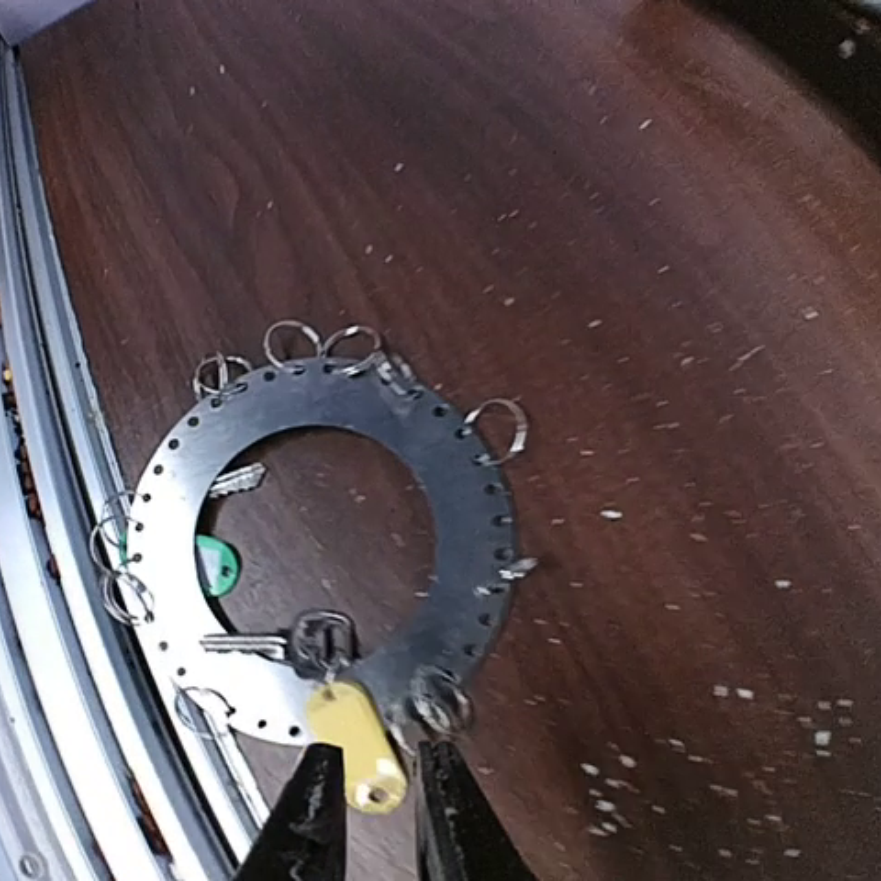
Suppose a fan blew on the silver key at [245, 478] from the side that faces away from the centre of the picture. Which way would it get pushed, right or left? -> right
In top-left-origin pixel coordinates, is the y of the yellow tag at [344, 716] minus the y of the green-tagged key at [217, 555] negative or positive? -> positive
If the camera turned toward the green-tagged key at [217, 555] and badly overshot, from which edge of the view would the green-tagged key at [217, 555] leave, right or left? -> right
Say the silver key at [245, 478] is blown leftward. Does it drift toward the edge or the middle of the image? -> the edge
